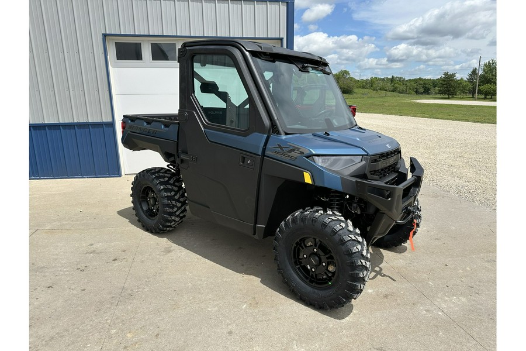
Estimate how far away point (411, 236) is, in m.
3.904
